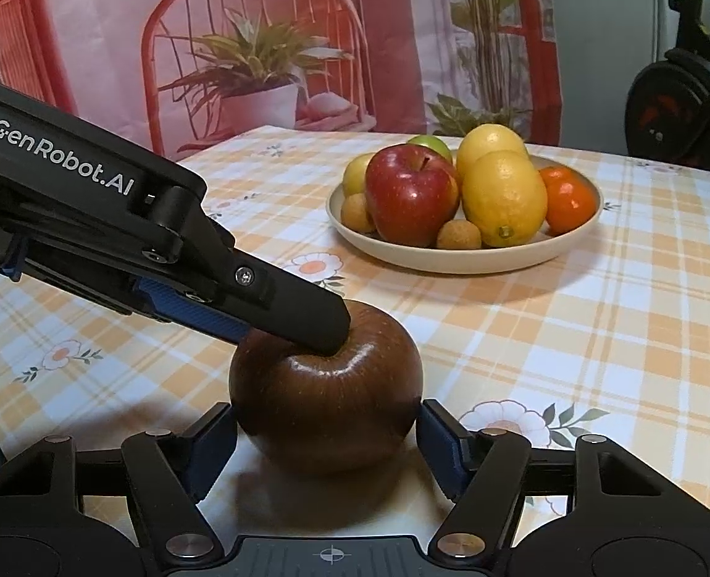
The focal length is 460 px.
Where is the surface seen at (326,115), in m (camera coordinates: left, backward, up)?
(0.049, -0.817, 0.322)

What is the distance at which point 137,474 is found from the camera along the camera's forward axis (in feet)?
0.237

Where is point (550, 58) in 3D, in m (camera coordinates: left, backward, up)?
(-0.463, -0.913, 0.536)

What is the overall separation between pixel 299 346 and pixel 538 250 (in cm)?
16.2

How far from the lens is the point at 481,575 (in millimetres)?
50

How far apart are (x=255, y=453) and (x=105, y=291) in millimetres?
86

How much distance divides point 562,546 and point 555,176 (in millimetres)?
282

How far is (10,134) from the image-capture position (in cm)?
7.0

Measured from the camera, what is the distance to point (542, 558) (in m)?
0.051

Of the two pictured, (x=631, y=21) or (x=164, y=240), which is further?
(x=631, y=21)

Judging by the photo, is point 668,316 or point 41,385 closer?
point 668,316

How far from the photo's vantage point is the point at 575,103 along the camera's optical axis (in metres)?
1.322

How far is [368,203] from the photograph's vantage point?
10.96 inches

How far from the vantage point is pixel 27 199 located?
3.15 inches

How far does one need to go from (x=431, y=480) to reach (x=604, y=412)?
0.253 feet

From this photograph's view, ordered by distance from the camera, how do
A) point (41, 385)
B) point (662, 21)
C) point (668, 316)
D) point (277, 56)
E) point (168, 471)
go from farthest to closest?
point (662, 21) > point (277, 56) > point (41, 385) > point (668, 316) > point (168, 471)

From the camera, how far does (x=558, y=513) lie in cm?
12.6

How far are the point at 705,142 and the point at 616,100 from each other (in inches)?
17.58

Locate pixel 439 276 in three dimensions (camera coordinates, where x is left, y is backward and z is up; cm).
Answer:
(-5.0, -26.7, 0.7)

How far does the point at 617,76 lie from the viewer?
4.139 feet

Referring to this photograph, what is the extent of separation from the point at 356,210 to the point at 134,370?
171 millimetres

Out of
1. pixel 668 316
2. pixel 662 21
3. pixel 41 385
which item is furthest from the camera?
pixel 662 21

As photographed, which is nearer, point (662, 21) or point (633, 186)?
point (633, 186)
